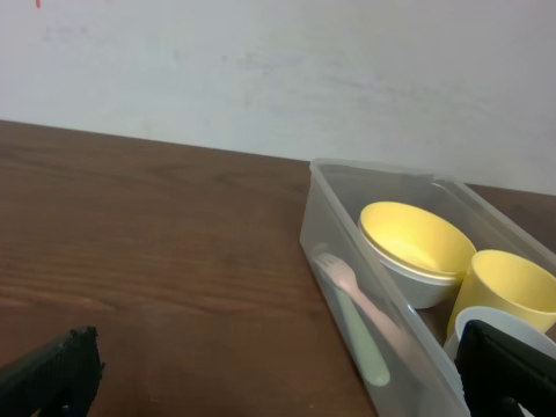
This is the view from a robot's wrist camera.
From this vantage point, how far off is the spot at column 495, row 102? Answer in a sentence.
Answer:
From the viewpoint of this photo, the spot at column 495, row 102 is 0.623 m away.
Please identify which of the spot at column 500, row 139 and the spot at column 94, row 17 is nearest the camera. Answer in a sentence.
Answer:
Between the spot at column 500, row 139 and the spot at column 94, row 17, the one that comes first in depth is the spot at column 94, row 17.
How far into the scene is the spot at column 368, row 307, counting from the camera? Answer in a sentence.
Answer:
In camera coordinates, the spot at column 368, row 307 has a depth of 0.296 m.
please estimate depth for the spot at column 206, row 228
Answer in a sentence.
Answer:
Along the camera's viewing axis, the spot at column 206, row 228 is 0.422 m out.
Depth estimate for the spot at column 35, row 82, please. Answer in a sentence.
Answer:
Relative to the camera, the spot at column 35, row 82 sits at a depth of 0.513 m.
Estimate the distance that separates the spot at column 500, row 139 and the spot at column 495, row 102. Answer in a sentence.
Answer:
The distance separating the spot at column 500, row 139 and the spot at column 495, row 102 is roughly 0.076 m.
